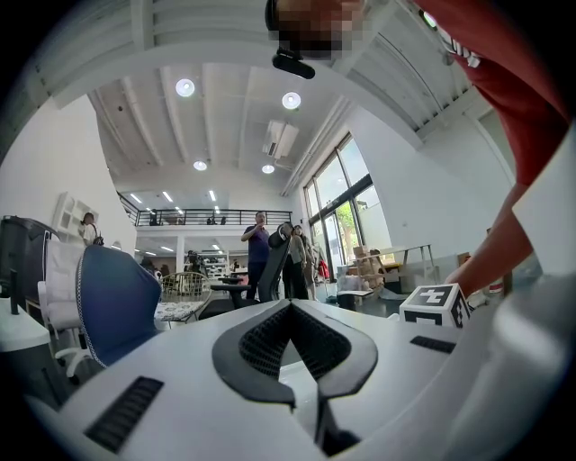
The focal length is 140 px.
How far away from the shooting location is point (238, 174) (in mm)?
5759

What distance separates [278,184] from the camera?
6.493 m

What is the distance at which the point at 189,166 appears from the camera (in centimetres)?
484.8

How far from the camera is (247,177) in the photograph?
5906 millimetres

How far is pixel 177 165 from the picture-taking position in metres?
4.638
